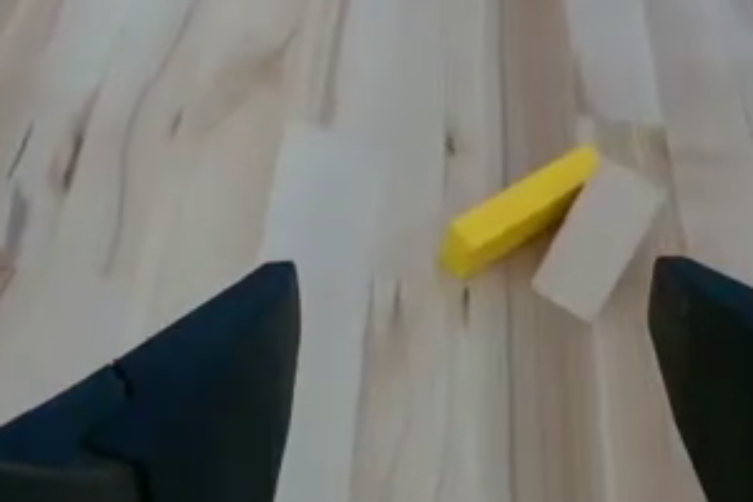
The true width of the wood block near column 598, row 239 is 2.9 cm.
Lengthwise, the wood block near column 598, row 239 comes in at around 5.9 cm.
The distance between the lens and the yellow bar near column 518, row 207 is 31.4 cm.
